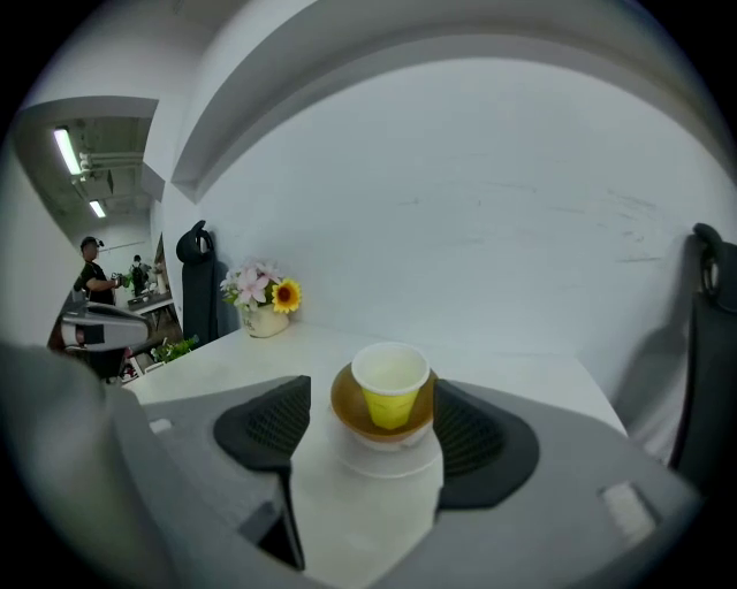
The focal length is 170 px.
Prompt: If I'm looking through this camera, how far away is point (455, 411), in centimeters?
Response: 6.7cm

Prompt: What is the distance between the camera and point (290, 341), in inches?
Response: 14.3in

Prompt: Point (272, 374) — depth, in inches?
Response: 10.1in

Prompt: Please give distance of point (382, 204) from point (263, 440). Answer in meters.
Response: 0.323m

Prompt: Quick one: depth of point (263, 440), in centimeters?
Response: 4.7cm

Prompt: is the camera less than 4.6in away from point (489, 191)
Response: No

